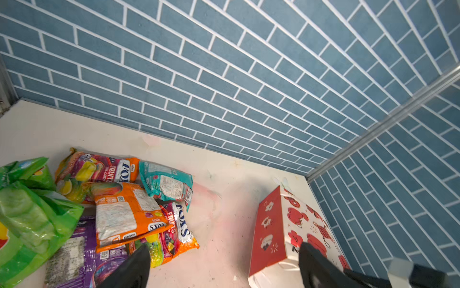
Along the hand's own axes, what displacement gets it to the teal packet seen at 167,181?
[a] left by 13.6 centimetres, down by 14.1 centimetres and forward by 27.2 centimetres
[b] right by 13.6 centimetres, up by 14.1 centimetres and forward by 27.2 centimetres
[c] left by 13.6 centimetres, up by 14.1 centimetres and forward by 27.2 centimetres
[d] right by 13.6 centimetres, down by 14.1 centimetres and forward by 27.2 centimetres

a

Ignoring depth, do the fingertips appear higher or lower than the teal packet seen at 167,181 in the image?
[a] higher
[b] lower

b

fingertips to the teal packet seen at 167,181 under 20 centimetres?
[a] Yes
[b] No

b

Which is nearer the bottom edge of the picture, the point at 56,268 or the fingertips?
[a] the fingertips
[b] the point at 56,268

b

